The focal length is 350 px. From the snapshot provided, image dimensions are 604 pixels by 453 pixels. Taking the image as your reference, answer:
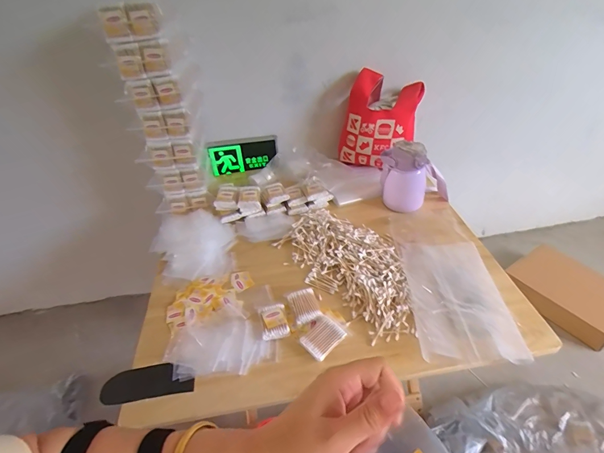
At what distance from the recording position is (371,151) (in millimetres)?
1004

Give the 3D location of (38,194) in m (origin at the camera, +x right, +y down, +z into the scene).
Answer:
(-0.606, -0.073, 0.805)

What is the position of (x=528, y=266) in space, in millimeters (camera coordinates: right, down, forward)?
(806, 143, 1246)

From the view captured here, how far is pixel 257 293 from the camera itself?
2.435 feet

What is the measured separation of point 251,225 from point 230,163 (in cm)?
28.6

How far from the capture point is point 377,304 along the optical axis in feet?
2.193

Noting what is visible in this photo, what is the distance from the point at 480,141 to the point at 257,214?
980 millimetres

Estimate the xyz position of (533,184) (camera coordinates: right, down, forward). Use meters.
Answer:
(0.940, -0.170, 1.425)

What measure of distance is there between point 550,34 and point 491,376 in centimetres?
117.4

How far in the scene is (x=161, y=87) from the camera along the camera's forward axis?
0.786 metres

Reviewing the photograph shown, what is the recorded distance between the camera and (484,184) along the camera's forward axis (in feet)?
4.687

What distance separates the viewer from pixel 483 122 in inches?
52.75

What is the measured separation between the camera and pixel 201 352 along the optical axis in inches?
25.23

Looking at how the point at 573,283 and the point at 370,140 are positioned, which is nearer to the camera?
the point at 370,140

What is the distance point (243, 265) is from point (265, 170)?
1.086 feet

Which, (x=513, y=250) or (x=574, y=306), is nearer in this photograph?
(x=574, y=306)

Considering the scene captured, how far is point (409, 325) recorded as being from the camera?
650 mm

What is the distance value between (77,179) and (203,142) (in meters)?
0.372

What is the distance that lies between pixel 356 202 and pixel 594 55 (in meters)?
1.079

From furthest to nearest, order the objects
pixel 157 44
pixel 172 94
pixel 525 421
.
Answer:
pixel 525 421, pixel 172 94, pixel 157 44

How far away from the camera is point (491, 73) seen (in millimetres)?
1275

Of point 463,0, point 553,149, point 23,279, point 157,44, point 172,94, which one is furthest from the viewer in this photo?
point 553,149
